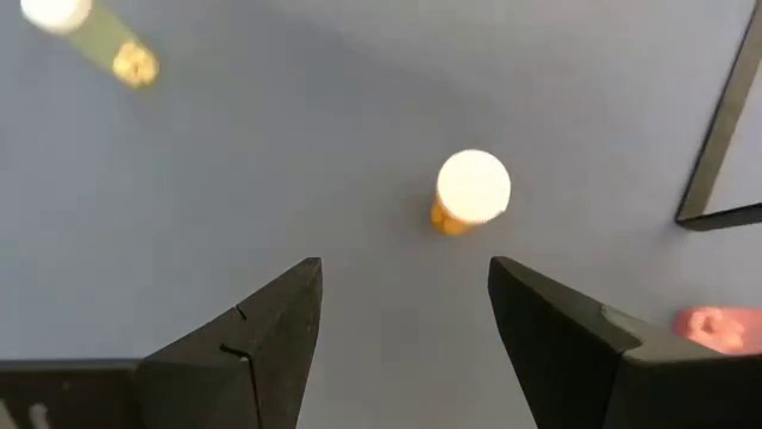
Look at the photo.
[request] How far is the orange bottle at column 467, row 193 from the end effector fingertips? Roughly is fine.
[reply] 5 centimetres
